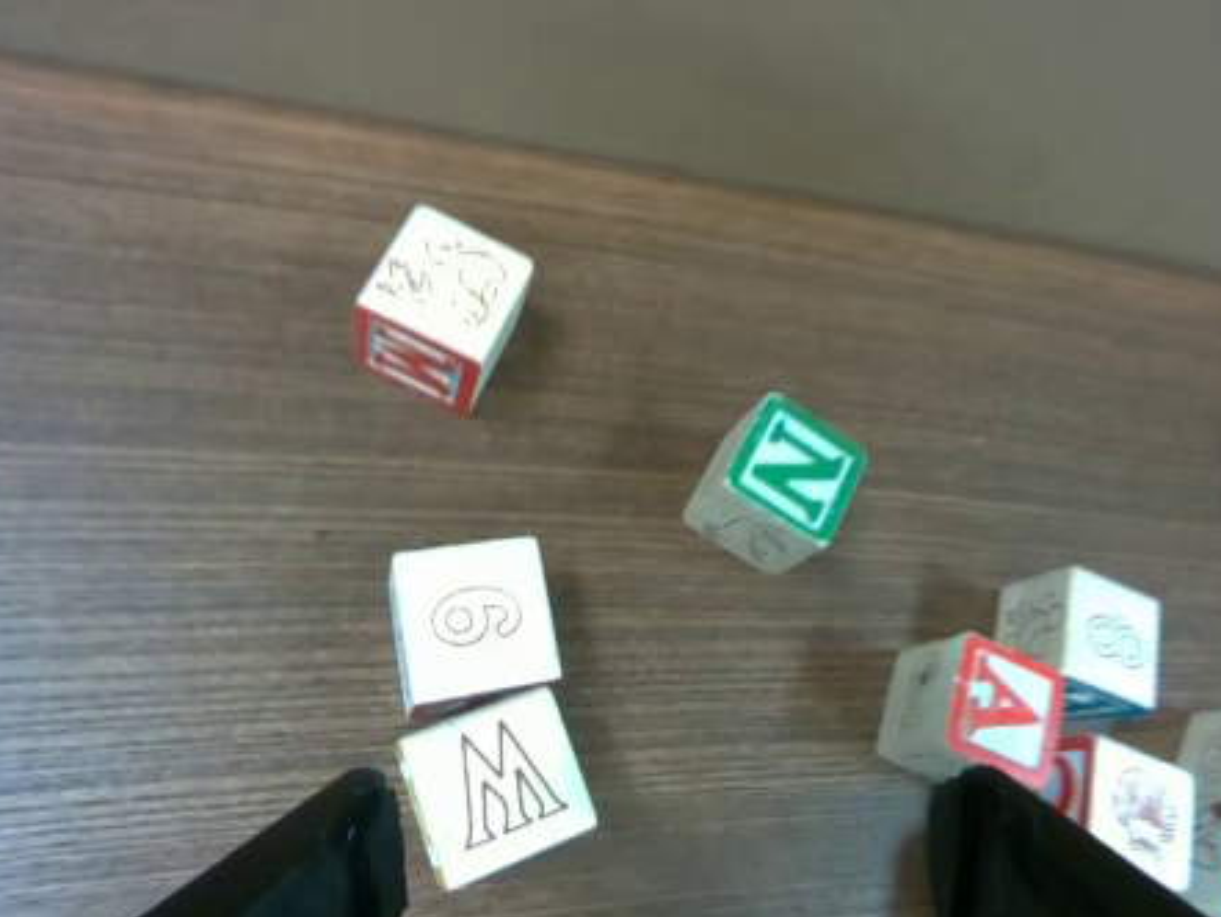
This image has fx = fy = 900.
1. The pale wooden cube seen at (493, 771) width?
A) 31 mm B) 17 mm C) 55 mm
A)
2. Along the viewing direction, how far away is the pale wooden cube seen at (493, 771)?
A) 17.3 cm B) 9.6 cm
A)
